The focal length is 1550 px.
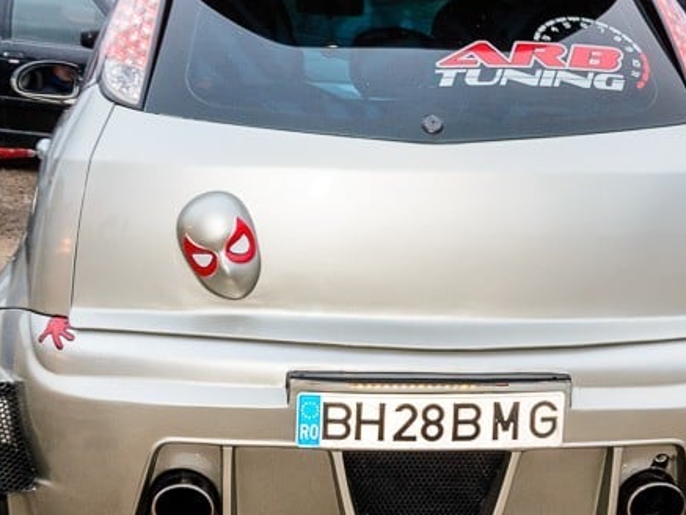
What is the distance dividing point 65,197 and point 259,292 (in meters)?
0.46

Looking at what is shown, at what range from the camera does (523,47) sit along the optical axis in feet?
11.0

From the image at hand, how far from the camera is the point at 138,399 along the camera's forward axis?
117 inches

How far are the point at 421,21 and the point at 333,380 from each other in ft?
2.98

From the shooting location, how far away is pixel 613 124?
127 inches

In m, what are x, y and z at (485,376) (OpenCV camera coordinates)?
(0.27, 0.23, 2.97)

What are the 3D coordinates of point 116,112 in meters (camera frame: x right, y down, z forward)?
(-0.47, -0.30, 3.22)

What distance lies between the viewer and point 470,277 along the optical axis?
119 inches

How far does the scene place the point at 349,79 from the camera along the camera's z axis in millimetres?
3272

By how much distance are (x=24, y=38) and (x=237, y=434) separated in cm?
812

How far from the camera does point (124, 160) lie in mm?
3098

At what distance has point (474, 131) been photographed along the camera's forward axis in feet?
10.4

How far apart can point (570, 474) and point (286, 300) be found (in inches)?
25.6

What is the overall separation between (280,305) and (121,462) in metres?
0.43

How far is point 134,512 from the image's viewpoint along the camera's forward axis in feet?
10.0

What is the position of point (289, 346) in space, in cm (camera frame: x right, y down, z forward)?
(-10, 17, 300)

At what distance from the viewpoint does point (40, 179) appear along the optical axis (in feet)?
11.3

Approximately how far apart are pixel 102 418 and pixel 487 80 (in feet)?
3.49
